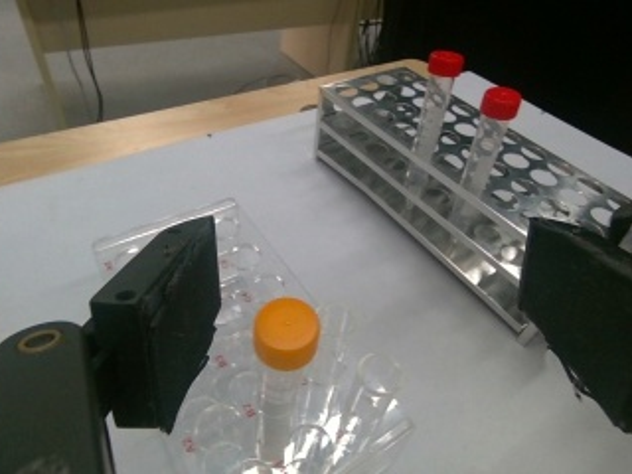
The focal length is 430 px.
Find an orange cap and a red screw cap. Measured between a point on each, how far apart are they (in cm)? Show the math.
Orange cap: pixel (287, 324), depth ≈ 13.1 cm
Red screw cap: pixel (502, 97), depth ≈ 23.7 cm
Difference across the image ≈ 15.1 cm
Depth difference = 23.7 − 13.1 = 10.6 cm
Total distance = √(difference across the image² + depth difference²) = √(15.1² + 10.6²) = 18.4 cm
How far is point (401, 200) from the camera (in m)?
0.345
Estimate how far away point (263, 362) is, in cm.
13.3
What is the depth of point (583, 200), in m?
0.281
